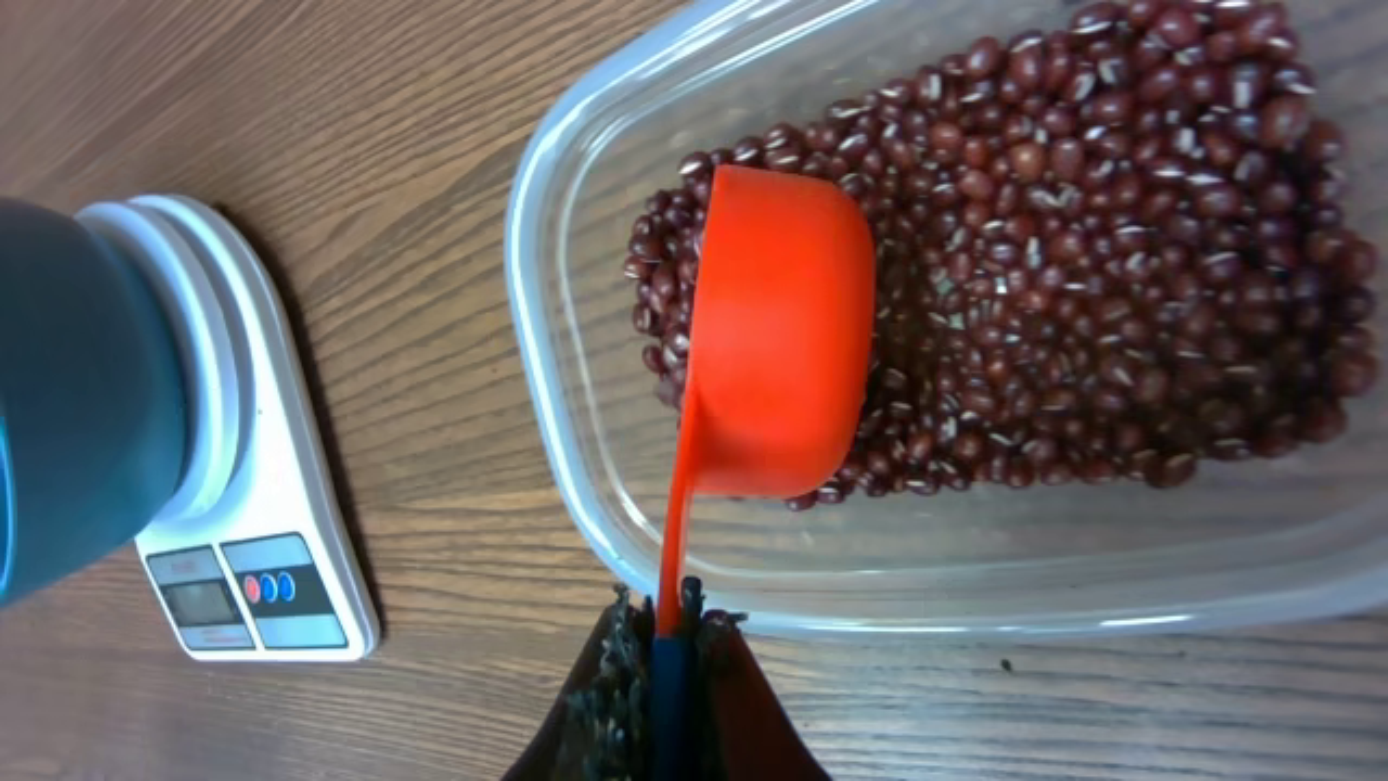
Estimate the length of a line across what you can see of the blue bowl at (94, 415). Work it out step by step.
True span ≈ 12.3 cm
Edges: (94, 237), (94, 560)
Span in the image = 560 − 237 = 323 px
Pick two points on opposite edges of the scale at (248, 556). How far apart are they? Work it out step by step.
True span ≈ 21.5 cm
Edges: (141, 197), (280, 660)
Span in the image = √((280 − 141)² + (660 − 197)²) = 483 px
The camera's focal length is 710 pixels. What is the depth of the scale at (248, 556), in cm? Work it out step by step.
Distance = focal length × true span ÷ span in the image = 710 × 21.5 ÷ 483 = 31.6 cm
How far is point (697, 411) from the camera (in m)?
0.12
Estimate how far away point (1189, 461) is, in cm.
12.7
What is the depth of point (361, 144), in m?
0.27
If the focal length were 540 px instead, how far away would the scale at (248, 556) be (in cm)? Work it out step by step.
Distance = focal length × true span ÷ span in the image = 540 × 21.5 ÷ 483 = 24.0 cm
